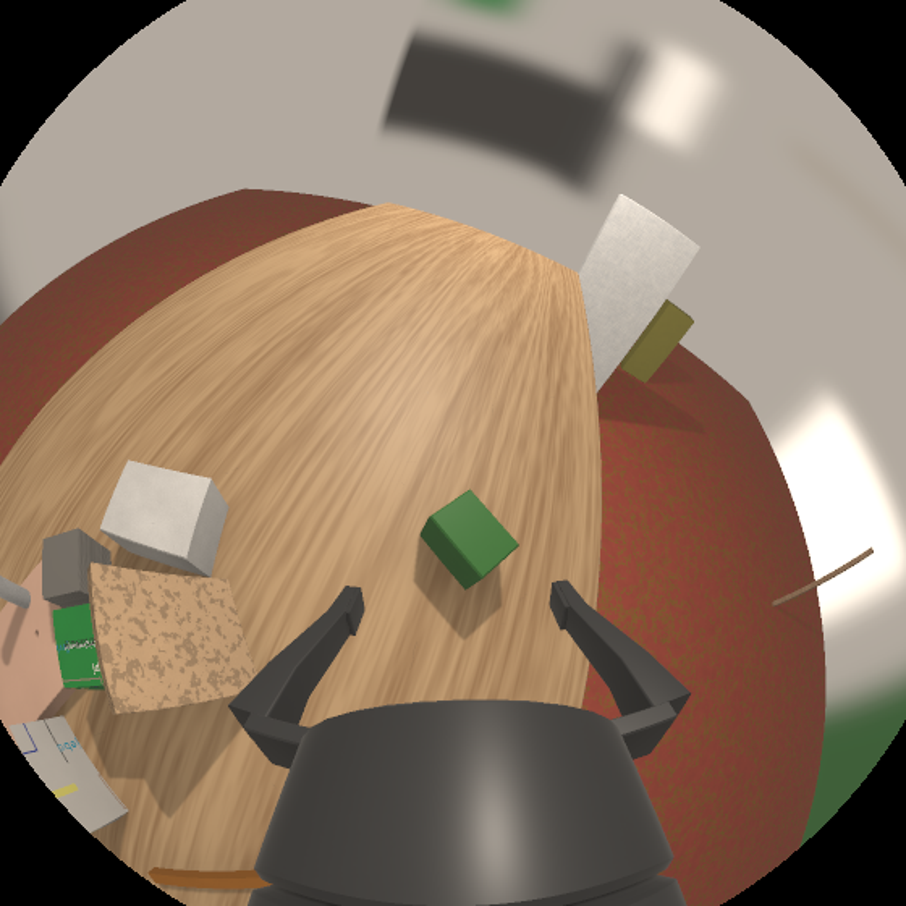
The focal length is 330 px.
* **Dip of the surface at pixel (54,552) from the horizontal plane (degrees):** 0
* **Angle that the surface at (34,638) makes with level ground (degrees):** 1
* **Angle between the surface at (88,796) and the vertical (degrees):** 22
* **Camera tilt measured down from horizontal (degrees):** 50
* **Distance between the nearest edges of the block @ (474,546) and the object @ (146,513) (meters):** 0.14
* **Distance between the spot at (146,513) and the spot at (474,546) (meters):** 0.20
